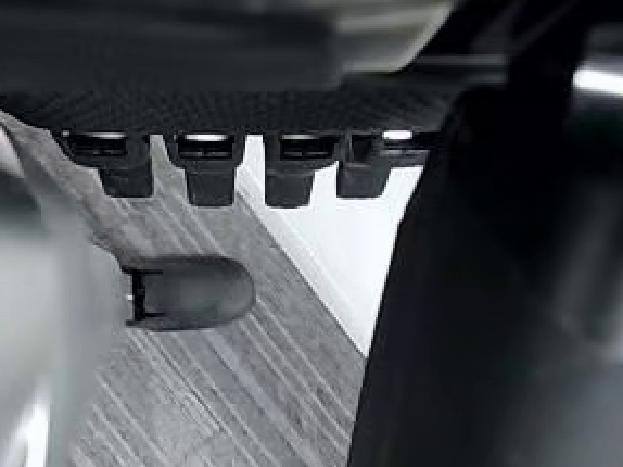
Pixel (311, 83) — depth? The distance between the lens and pixel (311, 83) is 7.1 cm.
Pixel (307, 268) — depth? The distance between the lens and pixel (307, 268) is 59.4 cm.
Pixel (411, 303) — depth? The distance between the lens and pixel (411, 303) is 6.5 cm.
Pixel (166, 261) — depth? The distance between the lens and pixel (166, 261) is 59.1 cm.
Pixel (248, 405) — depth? The distance between the lens and pixel (248, 405) is 60.7 cm.
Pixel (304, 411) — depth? The distance between the lens and pixel (304, 411) is 61.7 cm.
